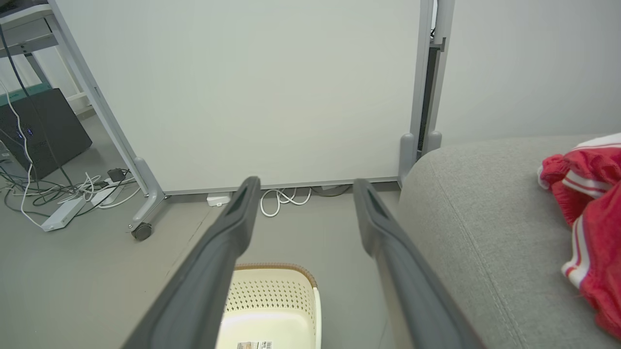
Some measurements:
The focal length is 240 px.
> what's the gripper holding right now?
nothing, it's empty
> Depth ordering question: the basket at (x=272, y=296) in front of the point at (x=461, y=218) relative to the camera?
no
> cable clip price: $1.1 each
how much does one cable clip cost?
one cable clip costs $1.1.
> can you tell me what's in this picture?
a gripper points toward a cream basket on a grey floor, with white panels behind, cables and a dark box on the left, and a red and white garment on a grey cushioned surface on the right.
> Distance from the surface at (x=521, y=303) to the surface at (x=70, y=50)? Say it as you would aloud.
one hundred fifteen centimetres
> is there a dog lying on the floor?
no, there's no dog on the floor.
